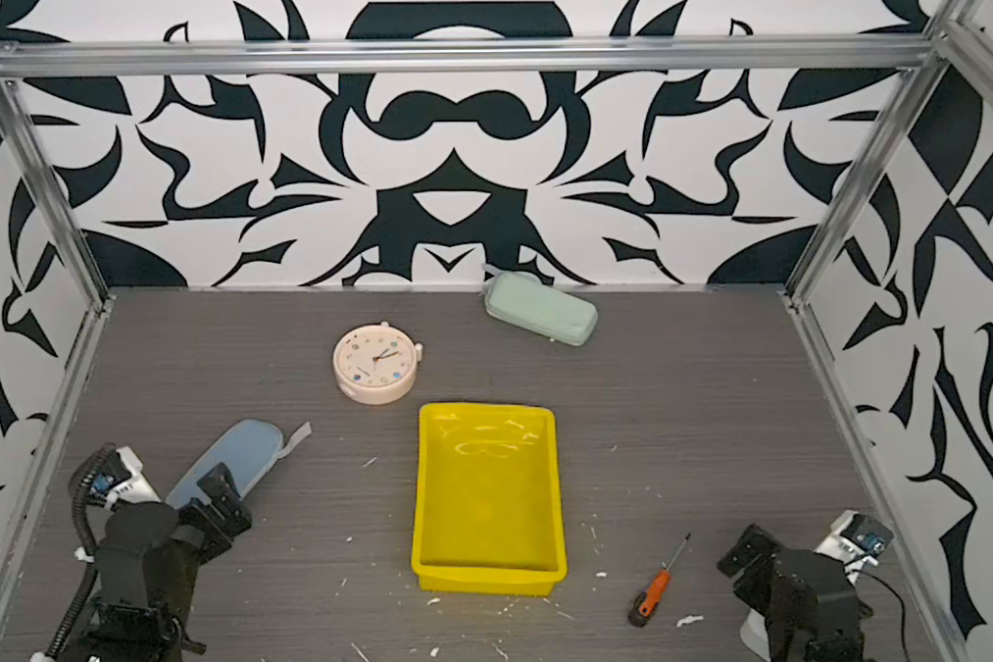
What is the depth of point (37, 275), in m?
1.119
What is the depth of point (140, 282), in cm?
128.3
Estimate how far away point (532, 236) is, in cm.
119.9
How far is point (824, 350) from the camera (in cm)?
121.9
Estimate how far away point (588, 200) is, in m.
1.153
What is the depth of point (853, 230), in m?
1.154
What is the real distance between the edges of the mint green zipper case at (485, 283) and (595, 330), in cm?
19.4
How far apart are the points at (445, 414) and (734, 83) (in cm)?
59.6
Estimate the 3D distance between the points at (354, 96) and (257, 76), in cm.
13.2
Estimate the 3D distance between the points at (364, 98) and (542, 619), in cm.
72.0
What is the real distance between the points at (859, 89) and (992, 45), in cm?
16.4
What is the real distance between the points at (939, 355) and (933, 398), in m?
0.057
